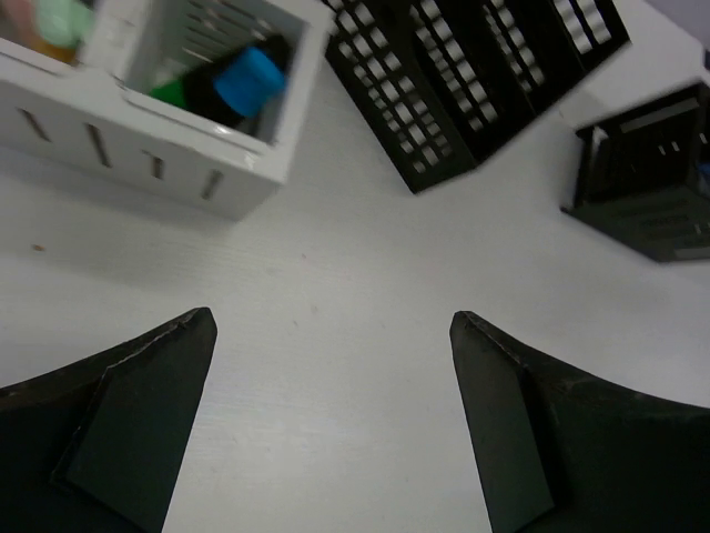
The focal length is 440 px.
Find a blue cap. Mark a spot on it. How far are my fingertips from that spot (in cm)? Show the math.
Where the fingertips would meet: pixel (330, 319), depth ~ 14.9 cm
Blue cap: pixel (250, 78), depth ~ 23.8 cm
Forward = object depth - fingertip depth = 23.8 - 14.9 = 8.9 cm
Right of the fingertips ~ -4.8 cm
Down from the fingertips ~ -12.2 cm
Straight-line distance = sqrt(forward**2 + right**2 + down**2) = sqrt(8.9**2 + (-4.8)**2 + (-12.2)**2) = 15.8 cm
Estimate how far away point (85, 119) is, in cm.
20.2
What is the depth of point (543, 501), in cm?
8.1
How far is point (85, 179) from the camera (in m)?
0.304
